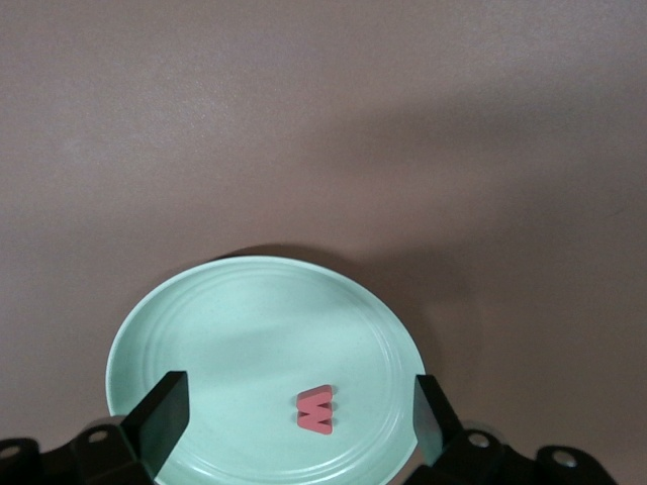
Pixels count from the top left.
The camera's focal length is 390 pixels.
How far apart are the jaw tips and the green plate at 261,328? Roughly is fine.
9 cm
